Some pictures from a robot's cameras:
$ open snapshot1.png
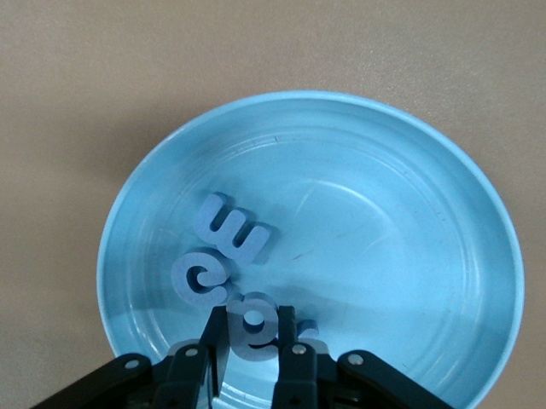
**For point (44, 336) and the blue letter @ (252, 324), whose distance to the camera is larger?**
point (44, 336)

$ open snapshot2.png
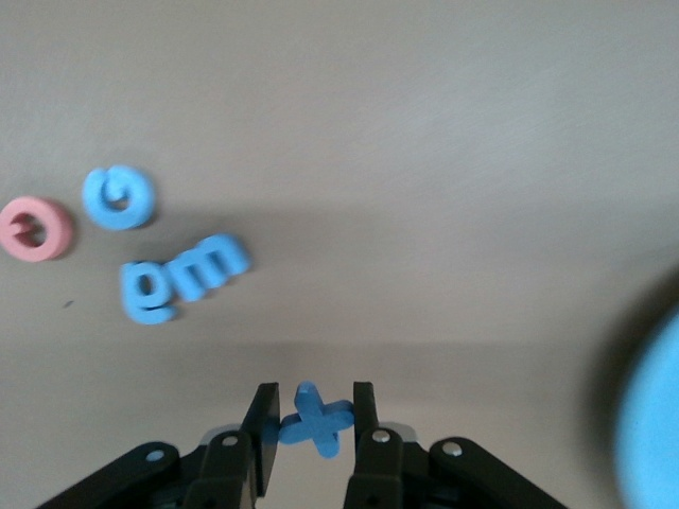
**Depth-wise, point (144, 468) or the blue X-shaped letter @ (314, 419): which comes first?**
point (144, 468)

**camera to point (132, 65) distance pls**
roughly 19.9 centimeters

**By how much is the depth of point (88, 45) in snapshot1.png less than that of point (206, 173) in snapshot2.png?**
5.1 centimeters

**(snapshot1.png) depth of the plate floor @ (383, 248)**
roughly 16.6 centimeters

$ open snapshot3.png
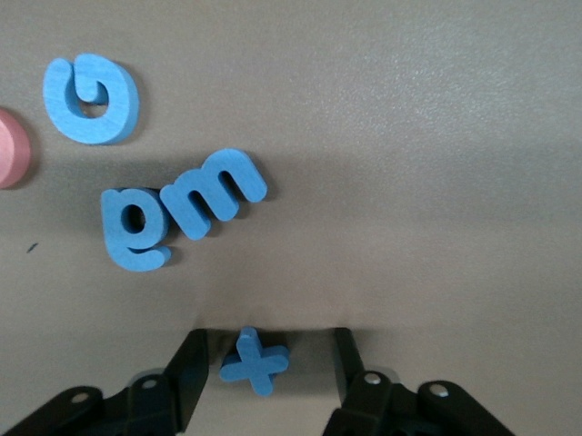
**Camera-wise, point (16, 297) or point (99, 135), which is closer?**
point (99, 135)

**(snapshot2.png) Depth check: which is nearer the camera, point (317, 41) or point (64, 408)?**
point (317, 41)

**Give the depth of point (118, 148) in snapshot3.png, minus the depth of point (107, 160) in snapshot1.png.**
-3.1 centimeters

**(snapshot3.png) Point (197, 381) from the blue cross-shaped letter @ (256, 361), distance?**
roughly 2.5 centimeters

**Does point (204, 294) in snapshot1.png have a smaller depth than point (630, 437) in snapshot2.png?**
yes

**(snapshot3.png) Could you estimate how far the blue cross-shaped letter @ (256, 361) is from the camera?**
roughly 14.5 centimeters

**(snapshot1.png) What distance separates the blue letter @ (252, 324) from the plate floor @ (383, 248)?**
roughly 7.4 centimeters

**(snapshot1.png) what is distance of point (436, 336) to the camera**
roughly 17.1 centimeters

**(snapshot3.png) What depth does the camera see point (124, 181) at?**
roughly 14.0 centimeters

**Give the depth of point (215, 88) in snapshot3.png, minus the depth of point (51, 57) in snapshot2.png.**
-6.6 centimeters

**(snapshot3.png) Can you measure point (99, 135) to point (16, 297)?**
roughly 8.3 centimeters

